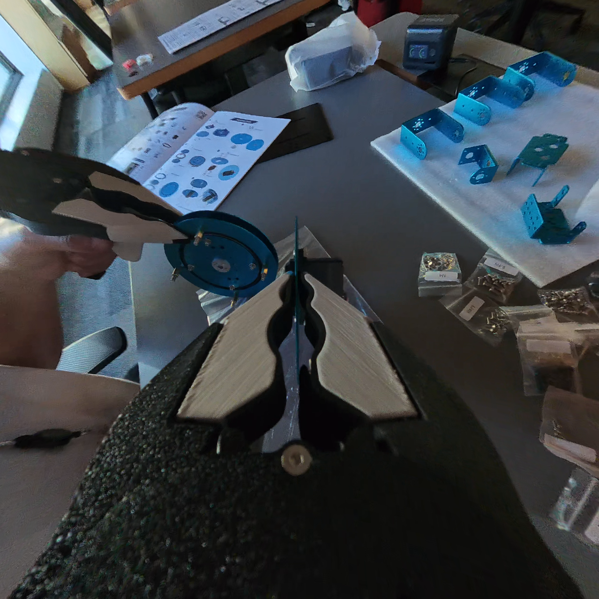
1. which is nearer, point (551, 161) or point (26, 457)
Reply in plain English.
That would be point (26, 457).
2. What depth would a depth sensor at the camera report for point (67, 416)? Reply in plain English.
Point (67, 416) sits about 27.2cm away.
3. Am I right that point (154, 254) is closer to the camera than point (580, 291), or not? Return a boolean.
false
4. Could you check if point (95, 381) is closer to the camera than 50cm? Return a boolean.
true
